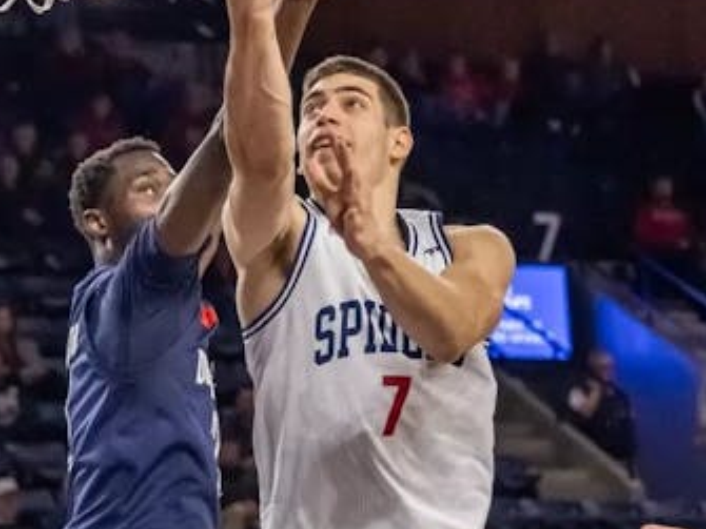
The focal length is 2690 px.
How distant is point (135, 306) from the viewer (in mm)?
5628

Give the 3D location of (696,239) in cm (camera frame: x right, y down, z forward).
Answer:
(258, -19, 2018)

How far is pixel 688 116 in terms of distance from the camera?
2168cm

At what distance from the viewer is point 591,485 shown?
18132 mm

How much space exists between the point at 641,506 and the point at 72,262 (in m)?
3.96

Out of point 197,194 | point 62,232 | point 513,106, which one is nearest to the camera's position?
point 197,194

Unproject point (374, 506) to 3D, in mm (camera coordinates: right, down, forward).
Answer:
(45, 516, 5722)

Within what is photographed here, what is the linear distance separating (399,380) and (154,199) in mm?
696

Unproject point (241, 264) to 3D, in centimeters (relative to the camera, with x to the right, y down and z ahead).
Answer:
(-24, 0, 580)

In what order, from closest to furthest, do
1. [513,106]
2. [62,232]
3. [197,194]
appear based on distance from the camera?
[197,194] → [62,232] → [513,106]

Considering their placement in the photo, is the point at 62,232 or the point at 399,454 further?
the point at 62,232

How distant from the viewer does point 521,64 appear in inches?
867

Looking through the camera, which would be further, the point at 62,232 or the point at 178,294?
the point at 62,232

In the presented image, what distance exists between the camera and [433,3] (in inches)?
881

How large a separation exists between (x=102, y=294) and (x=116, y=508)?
1.51 feet

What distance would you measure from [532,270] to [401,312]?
14.3 metres

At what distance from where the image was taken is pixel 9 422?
14782 millimetres

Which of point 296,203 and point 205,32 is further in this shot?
point 205,32

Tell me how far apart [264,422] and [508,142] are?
1464 centimetres

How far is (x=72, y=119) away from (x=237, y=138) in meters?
13.4

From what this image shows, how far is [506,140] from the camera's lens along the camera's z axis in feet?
66.9

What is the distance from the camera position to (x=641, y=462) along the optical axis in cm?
1930

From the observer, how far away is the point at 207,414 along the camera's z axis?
586cm
